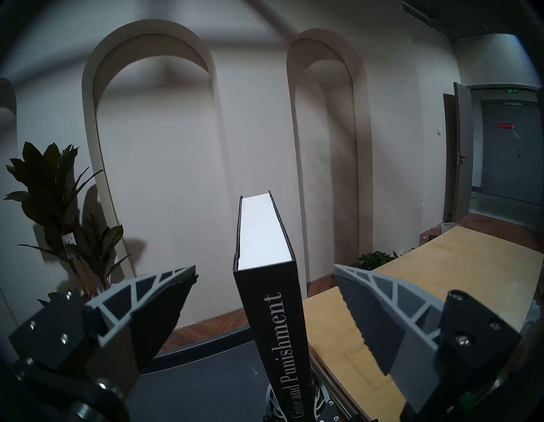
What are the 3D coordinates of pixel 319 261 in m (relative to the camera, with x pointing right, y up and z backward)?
(0.513, -0.512, -2.035)

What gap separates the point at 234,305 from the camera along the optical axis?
1.76m

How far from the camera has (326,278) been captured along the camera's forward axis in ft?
6.72

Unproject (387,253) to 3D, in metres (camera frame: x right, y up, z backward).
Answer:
(1.287, -0.468, -2.124)

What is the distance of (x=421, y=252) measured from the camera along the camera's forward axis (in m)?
0.89

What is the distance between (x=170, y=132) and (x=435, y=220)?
3.61 metres

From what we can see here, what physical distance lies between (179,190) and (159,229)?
0.31 meters

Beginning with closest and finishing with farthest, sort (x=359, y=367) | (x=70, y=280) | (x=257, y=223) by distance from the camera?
1. (x=257, y=223)
2. (x=359, y=367)
3. (x=70, y=280)

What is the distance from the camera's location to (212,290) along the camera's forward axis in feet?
5.44

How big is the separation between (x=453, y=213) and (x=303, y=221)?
8.951 ft

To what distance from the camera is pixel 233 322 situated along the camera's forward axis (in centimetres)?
165.6

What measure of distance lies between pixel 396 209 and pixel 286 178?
4.400 feet

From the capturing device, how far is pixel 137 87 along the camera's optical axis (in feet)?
3.91

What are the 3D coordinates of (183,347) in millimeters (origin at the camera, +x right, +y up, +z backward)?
(-194, -313, -430)

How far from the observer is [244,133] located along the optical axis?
1330mm

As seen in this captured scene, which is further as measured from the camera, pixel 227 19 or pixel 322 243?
pixel 322 243

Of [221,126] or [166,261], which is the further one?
[166,261]

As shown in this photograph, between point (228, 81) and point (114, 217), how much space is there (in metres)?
1.15

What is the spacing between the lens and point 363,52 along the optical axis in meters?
1.57

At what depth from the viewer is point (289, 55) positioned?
5.032 feet

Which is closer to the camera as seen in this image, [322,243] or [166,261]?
[166,261]

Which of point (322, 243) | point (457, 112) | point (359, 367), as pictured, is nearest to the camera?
point (359, 367)

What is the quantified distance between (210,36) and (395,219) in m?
2.25
